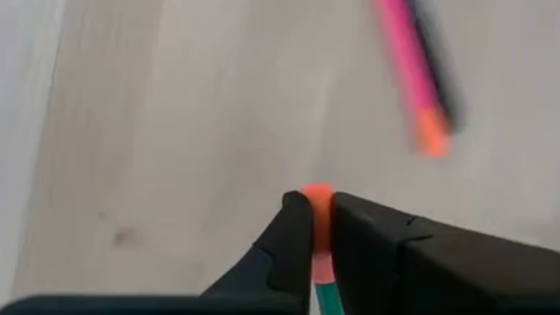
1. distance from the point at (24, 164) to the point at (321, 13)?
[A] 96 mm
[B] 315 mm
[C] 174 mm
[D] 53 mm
[C] 174 mm
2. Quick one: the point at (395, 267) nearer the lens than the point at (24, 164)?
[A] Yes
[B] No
[A] Yes
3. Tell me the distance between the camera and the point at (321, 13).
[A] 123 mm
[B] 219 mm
[B] 219 mm
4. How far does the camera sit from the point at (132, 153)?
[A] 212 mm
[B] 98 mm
[A] 212 mm
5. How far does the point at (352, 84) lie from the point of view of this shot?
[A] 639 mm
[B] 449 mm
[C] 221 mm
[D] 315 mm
[C] 221 mm
